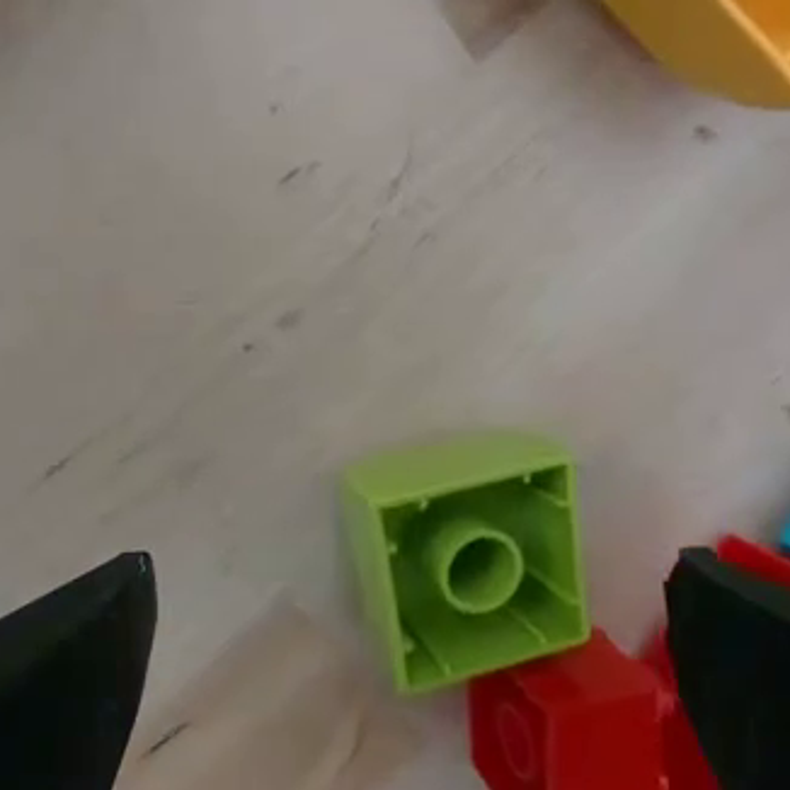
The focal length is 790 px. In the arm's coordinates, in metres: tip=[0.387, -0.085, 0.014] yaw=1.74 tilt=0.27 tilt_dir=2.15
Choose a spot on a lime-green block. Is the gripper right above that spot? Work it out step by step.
Lime-green block: at (461, 505)
Going straight down, the gripper lands at: (388, 556)
Offset right in the image ≈ 0.012 m
Offset up in the image ≈ 0.006 m
Image right, in the arm's axes = (cos(yaw), sin(yaw)) = (cos(1.74), sin(1.74)) = (-0.168, 0.986)
Image up, in the arm's axes = (-sin(yaw), cos(yaw)) = (-0.986, -0.168)
Move = offset right · image right + offset up · image up = 0.012 · (-0.168, 0.986) + 0.006 · (-0.986, -0.168) = (-0.008, 0.011) m
New position = tip + move = (0.387, -0.085) + (-0.008, 0.011) = (0.379, -0.074) m
Length of the move = √((-0.008)² + 0.011²) = 0.014 m
Lined up (within 0.02 m)? 0.014 < 0.02, so yes
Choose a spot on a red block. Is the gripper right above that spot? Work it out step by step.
Red block: at (563, 711)
Going straight down, the gripper lands at: (388, 556)
Offset right in the image ≈ 0.024 m
Offset up in the image ≈ -0.022 m
Image right, in the arm's axes = (cos(yaw), sin(yaw)) = (cos(1.74), sin(1.74)) = (-0.168, 0.986)
Image up, in the arm's axes = (-sin(yaw), cos(yaw)) = (-0.986, -0.168)
Move = offset right · image right + offset up · image up = 0.024 · (-0.168, 0.986) + (-0.022) · (-0.986, -0.168) = (0.018, 0.027) m
New position = tip + move = (0.387, -0.085) + (0.018, 0.027) = (0.405, -0.058) m
Length of the move = √(0.018² + 0.027²) = 0.032 m
Lined up (within 0.02 m)? 0.032 ≥ 0.02, so no
